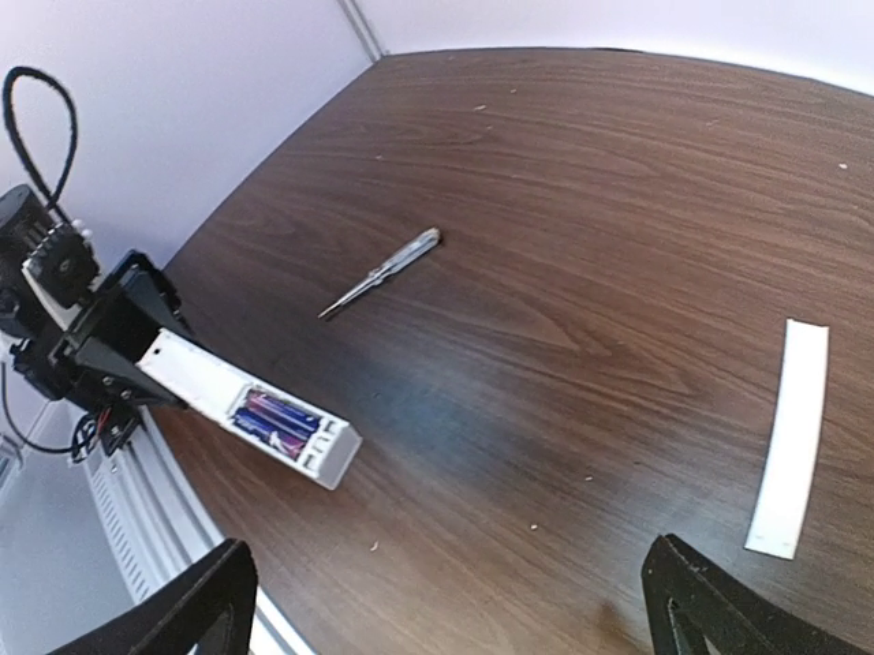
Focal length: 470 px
Seen from the wrist camera, if a straight sideways move brings the gripper against the white cover strip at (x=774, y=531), which side of the white cover strip, right or left, stays untouched? Right
Would a small pan to the left move the white cover strip closer to the edge of the picture? Yes
